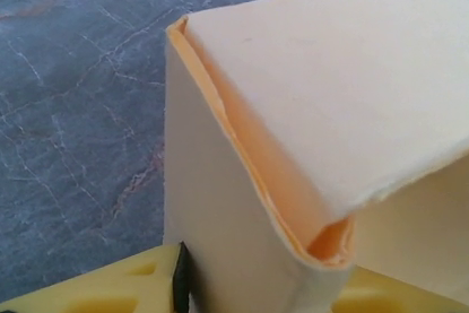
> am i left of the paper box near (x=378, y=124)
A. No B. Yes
B
